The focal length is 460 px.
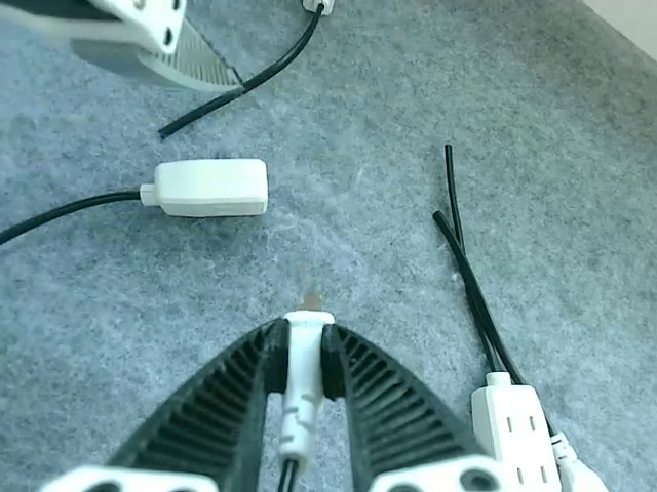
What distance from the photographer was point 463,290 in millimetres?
249

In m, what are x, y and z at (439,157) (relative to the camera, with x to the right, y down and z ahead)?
(0.060, -0.054, 0.279)

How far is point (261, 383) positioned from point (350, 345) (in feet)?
0.082

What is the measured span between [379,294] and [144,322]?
0.110 metres

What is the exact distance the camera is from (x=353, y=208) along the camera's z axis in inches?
9.82

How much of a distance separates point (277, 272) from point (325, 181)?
5.9cm

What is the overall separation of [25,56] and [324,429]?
233 mm

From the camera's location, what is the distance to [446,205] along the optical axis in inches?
10.52

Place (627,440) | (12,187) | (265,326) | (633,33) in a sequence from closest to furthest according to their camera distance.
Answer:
(265,326) < (12,187) < (627,440) < (633,33)

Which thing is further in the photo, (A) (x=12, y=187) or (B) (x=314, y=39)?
(B) (x=314, y=39)

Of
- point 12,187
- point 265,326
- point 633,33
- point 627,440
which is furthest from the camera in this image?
point 633,33

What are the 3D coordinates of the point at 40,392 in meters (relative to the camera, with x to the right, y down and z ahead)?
(-0.116, 0.057, 0.180)

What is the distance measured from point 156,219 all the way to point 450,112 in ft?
0.617

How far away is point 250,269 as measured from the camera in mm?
223

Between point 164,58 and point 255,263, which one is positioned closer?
point 164,58

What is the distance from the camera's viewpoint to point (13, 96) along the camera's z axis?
222 millimetres

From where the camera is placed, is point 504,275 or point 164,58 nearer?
point 164,58

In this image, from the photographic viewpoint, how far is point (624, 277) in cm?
28.4

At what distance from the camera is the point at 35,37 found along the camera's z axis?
236 millimetres

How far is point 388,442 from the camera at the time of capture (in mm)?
84

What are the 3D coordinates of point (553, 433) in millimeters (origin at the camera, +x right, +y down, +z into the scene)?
(106, 93, 231)

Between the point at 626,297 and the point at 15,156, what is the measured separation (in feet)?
1.099

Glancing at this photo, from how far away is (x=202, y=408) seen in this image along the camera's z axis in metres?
0.090
